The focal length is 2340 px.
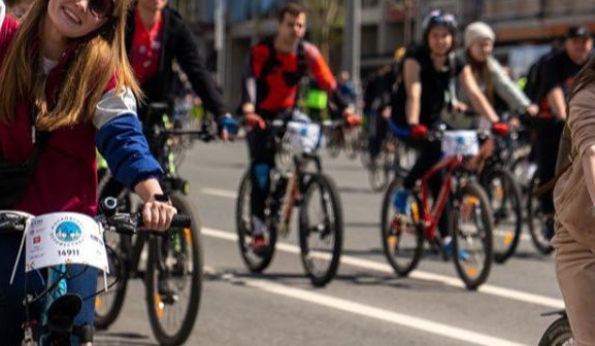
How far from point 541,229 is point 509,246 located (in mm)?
1287

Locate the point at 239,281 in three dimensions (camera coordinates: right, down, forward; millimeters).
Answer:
(-374, 705, 15189)

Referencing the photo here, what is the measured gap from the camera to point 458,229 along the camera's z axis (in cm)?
1520

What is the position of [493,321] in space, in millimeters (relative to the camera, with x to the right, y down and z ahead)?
(1092, 830, 13053)

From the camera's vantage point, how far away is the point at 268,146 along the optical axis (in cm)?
1517

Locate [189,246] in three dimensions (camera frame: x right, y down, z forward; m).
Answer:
(-0.53, 0.36, 11.40)

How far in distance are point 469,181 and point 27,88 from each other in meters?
9.34

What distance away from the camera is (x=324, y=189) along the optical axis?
48.5 feet

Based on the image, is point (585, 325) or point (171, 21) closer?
point (585, 325)

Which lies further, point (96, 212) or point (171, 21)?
point (171, 21)

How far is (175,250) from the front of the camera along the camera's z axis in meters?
11.6

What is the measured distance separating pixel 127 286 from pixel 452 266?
425 cm

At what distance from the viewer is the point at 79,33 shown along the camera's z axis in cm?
604

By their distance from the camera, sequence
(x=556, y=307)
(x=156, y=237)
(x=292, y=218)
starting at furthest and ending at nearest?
(x=292, y=218), (x=556, y=307), (x=156, y=237)

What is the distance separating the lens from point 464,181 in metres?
15.3

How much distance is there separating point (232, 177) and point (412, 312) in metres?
18.0

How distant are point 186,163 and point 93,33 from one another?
31.5m

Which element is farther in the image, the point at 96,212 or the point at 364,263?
the point at 364,263

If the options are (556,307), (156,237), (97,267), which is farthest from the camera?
(556,307)

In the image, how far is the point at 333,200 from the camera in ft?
48.0

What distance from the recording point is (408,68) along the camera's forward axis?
15754mm

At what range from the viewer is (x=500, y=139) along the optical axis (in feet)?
68.0

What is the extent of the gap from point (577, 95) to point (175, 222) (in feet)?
4.65
